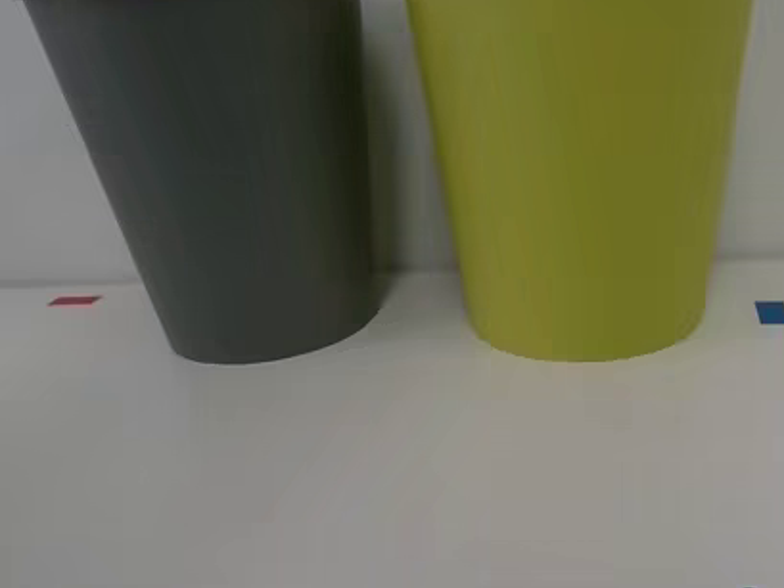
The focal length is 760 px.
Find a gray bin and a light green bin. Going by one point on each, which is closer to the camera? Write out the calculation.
Gray bin: at (225, 163), depth ≈ 42.3 cm
Light green bin: at (583, 131), depth ≈ 38.1 cm
Depths: 38.1 < 42.3
Closer to the camera: light green bin
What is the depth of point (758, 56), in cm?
50.8
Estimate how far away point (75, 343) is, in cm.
56.0
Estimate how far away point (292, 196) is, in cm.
44.9
